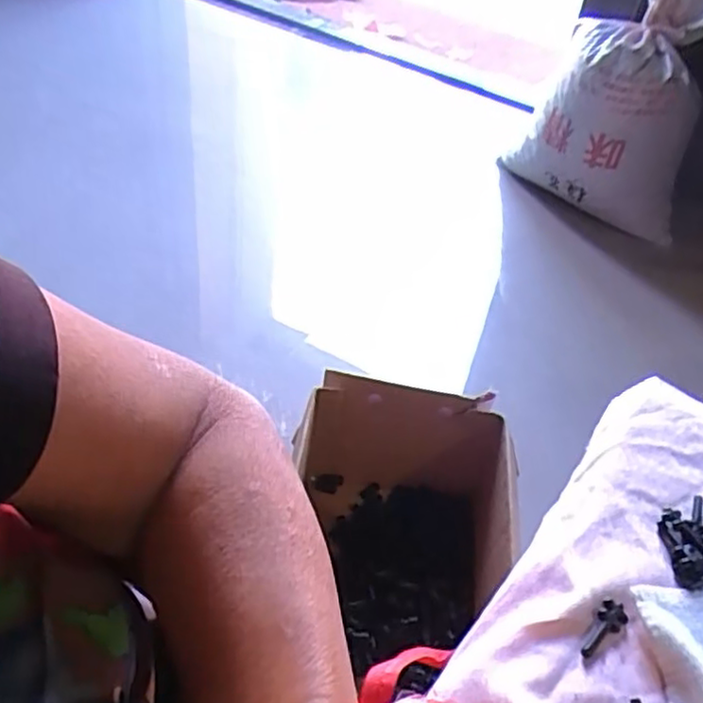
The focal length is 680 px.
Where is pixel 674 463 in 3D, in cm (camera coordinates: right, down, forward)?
(17.2, 6.0, 35.6)

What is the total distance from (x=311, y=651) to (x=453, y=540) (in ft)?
2.110

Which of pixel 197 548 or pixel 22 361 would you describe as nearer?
pixel 22 361

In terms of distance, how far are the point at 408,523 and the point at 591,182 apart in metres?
0.809

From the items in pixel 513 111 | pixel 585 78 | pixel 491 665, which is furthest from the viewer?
pixel 513 111

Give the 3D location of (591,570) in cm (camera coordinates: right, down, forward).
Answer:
(11.0, 10.0, 30.6)

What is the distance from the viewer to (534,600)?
1.007ft

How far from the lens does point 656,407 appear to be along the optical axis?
0.382 meters

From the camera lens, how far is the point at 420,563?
819 mm

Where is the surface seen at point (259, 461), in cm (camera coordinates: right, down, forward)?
(-3.6, 4.3, 27.0)

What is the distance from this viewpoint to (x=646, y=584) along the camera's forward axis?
302 millimetres

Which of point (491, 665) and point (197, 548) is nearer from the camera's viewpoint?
point (197, 548)

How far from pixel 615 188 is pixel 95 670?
1.306 meters

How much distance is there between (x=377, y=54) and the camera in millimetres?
1838

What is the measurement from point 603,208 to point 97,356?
4.256 feet

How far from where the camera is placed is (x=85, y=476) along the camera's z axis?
9.30 inches

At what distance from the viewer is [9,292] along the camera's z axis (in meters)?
0.226

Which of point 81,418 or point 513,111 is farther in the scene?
point 513,111

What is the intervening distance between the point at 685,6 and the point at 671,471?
3.880 feet

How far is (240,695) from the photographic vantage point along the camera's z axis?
213 millimetres

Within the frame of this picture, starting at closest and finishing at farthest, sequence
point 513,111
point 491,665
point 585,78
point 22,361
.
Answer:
point 22,361
point 491,665
point 585,78
point 513,111

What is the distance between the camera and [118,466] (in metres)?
0.243

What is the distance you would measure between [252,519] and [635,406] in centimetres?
24.2
